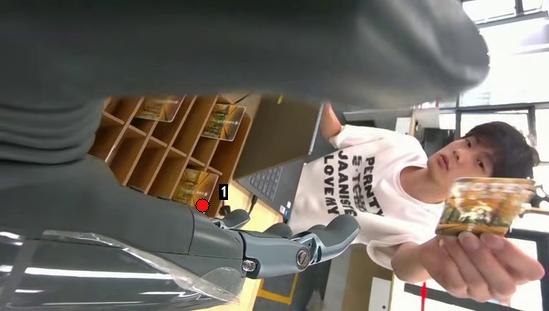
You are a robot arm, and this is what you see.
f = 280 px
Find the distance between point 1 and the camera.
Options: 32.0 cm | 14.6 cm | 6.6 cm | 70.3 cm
32.0 cm
